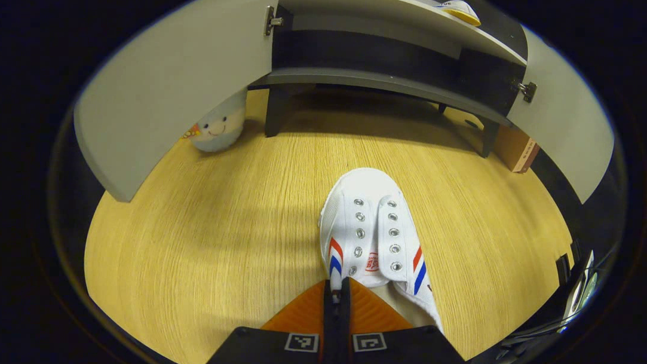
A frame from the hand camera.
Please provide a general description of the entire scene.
A wide-angle view shows a gripper reaching toward a white canvas item of footwear on a light wood-grain surface. Behind it stands a dark cabinet on short legs with its pale doors open. A pale rounded object with a smiling face rests near the left door.
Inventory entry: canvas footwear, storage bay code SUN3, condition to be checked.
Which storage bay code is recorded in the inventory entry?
SUN3
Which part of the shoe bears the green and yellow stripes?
The stripes are red and blue, on its sides.
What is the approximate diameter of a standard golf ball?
A standard golf ball is approximately 43 millimetres in diameter.
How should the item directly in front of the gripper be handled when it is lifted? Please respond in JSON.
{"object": "white canvas shoe", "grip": "hold one side of the opening gently but securely", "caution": "avoid crushing or soiling the fabric", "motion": "lift slowly and keep the sole facing down"}
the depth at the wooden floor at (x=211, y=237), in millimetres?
186
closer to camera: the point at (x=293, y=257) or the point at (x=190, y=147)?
point at (x=293, y=257)
